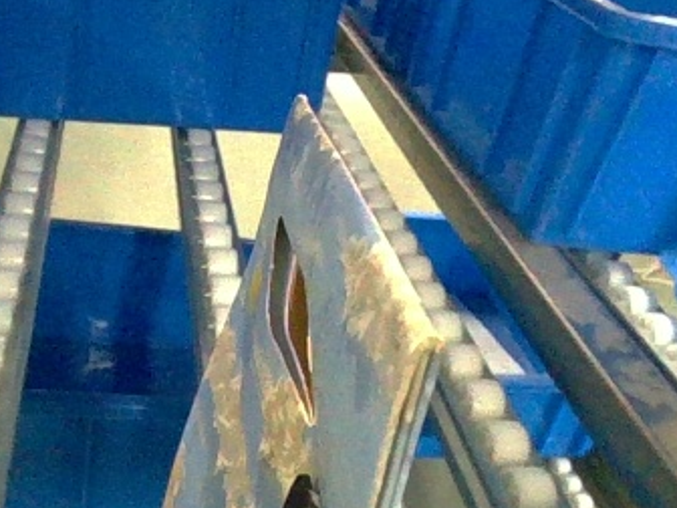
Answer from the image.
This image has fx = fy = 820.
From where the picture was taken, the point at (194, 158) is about eighty-one centimetres away.
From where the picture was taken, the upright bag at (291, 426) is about eleven centimetres away.
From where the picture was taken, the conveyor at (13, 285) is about fifty-eight centimetres away.
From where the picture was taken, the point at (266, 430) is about twelve centimetres away.
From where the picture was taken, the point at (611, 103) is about fifty-eight centimetres away.
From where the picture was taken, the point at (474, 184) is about seventy-two centimetres away.
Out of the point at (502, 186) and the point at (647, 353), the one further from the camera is the point at (502, 186).
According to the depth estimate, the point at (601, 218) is sixty-four centimetres from the camera.
